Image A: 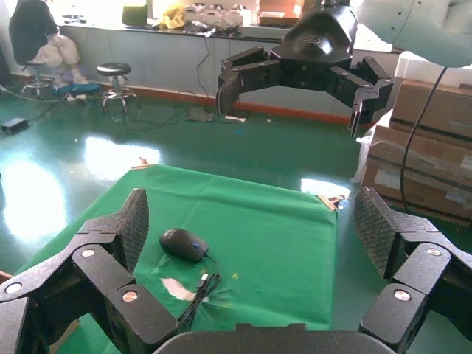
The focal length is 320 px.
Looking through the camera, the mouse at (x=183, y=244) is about 2.2 feet away.
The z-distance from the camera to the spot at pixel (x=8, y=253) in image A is 6.4 feet.
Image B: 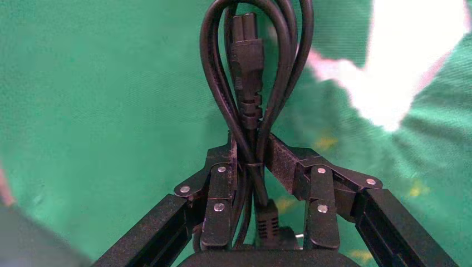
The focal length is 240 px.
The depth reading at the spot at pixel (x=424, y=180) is 0.6 feet.
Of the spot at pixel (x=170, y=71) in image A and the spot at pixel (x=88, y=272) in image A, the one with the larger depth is the spot at pixel (x=170, y=71) in image A.
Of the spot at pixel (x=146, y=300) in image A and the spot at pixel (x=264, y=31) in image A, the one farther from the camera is the spot at pixel (x=264, y=31) in image A.
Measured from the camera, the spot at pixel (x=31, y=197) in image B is 1.1 feet away.
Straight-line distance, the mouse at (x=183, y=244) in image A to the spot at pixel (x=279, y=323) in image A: 0.8 feet.
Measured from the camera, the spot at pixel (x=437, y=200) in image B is 0.6 feet away.
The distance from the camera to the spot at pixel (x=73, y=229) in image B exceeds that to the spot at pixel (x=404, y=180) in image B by 0.5 feet.
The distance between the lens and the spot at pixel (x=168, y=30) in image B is 0.6 feet.
